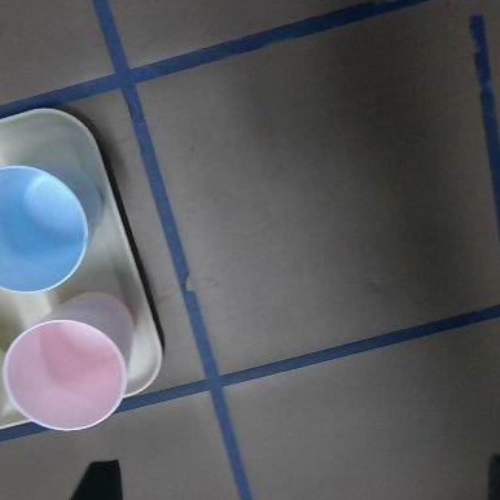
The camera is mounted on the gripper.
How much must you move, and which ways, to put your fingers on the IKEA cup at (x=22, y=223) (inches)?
Left by 6.6 in, up by 2.1 in, forward by 9.6 in
